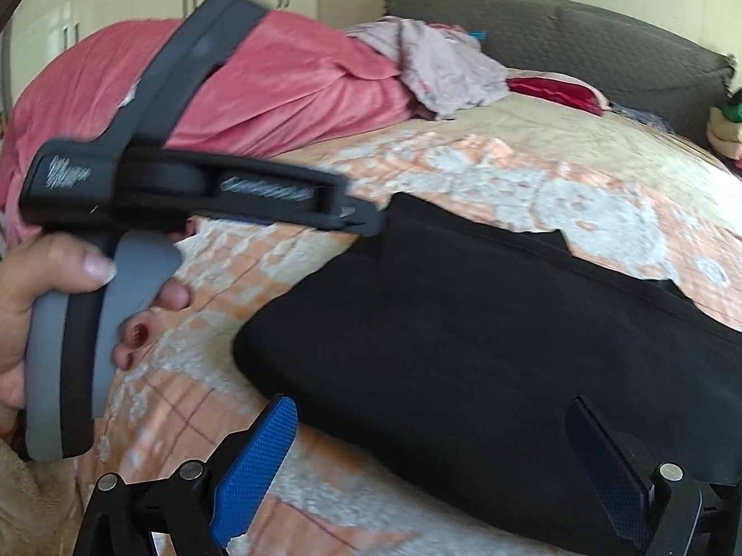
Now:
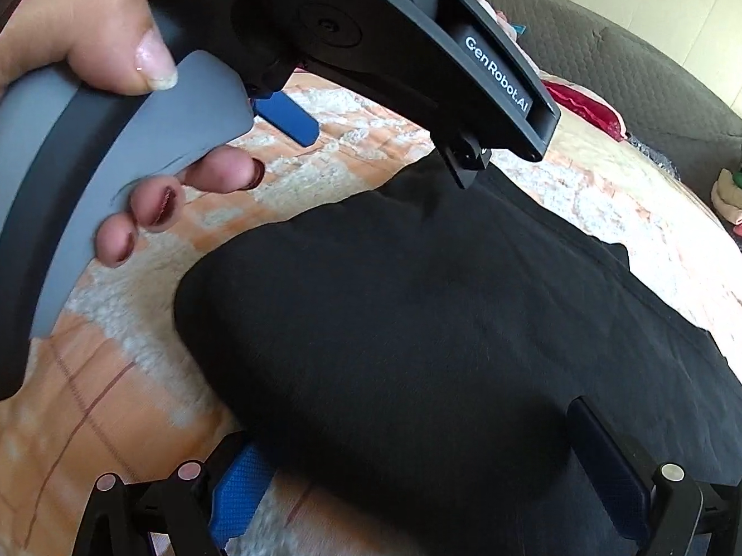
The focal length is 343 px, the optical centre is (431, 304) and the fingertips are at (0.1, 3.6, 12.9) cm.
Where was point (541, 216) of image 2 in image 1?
[476, 231]
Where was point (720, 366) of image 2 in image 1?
[677, 309]
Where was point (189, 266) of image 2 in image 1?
[237, 330]
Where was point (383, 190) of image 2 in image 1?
[351, 249]
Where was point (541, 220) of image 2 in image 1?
[476, 234]
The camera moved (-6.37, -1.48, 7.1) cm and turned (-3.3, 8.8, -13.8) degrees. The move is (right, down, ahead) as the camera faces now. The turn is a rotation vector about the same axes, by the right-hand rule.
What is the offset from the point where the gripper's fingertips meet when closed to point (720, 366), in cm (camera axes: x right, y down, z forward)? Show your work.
Same point in image 1: (677, 309)
Lens distortion: too large to triangulate
Depth by eye ≈ 20.0 cm
Right of the camera ≈ 23.4 cm
Down from the camera ≈ 5.0 cm
From the fingertips = (right, down, depth) - fingertips = (23.4, 5.0, 20.0) - (0.1, 3.6, 12.9) = (23.3, 1.4, 7.1) cm
Is that point where the fingertips would close? no
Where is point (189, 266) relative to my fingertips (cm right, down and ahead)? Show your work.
Same point in image 1: (237, 330)
Lens distortion: too large to triangulate
Depth by eye ≈ 12.7 cm
Right of the camera ≈ -11.1 cm
Down from the camera ≈ -1.7 cm
From the fingertips = (right, down, depth) - fingertips = (-11.1, -1.7, 12.7) - (0.1, 3.6, 12.9) = (-11.2, -5.3, -0.2) cm
Is that point where the fingertips would close? no
